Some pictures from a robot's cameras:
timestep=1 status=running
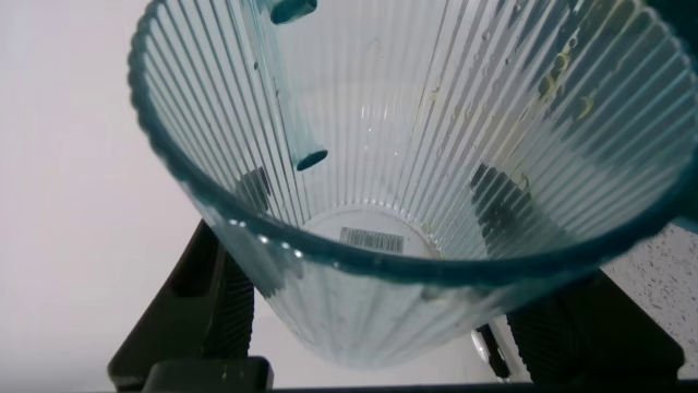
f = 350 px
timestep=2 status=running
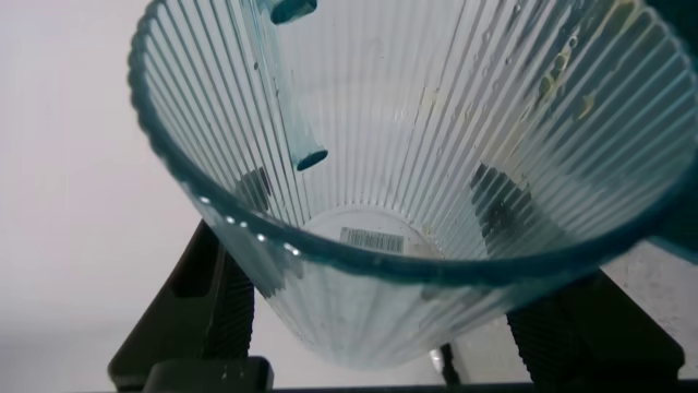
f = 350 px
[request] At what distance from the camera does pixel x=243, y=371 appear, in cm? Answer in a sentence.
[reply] That's 6.0 centimeters.
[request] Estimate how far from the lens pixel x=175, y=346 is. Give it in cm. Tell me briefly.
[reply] 6.7 centimeters from the camera.
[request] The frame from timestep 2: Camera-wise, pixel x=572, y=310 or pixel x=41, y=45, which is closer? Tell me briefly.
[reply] pixel x=572, y=310
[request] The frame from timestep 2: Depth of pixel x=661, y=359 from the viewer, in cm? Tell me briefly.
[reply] Roughly 6.4 centimeters.
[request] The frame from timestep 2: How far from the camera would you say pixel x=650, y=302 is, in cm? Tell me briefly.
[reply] Somewhere near 25.4 centimeters.
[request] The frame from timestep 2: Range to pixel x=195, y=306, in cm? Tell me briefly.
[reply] 7.3 centimeters from the camera.
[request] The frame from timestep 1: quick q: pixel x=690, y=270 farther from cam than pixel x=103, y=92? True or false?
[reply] false
